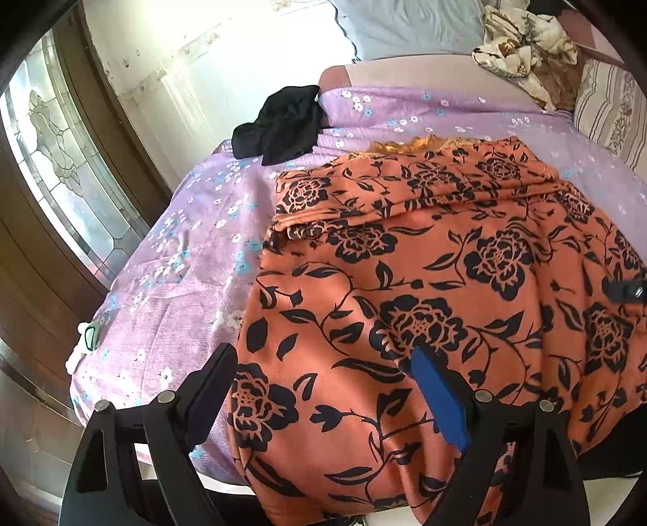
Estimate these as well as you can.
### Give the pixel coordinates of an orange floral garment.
(424, 275)

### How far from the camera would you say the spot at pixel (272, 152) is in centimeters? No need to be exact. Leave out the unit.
53

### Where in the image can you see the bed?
(182, 251)

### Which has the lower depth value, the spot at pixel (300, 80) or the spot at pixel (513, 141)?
spot at pixel (513, 141)

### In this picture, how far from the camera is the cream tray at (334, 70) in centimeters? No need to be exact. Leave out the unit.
Not visible

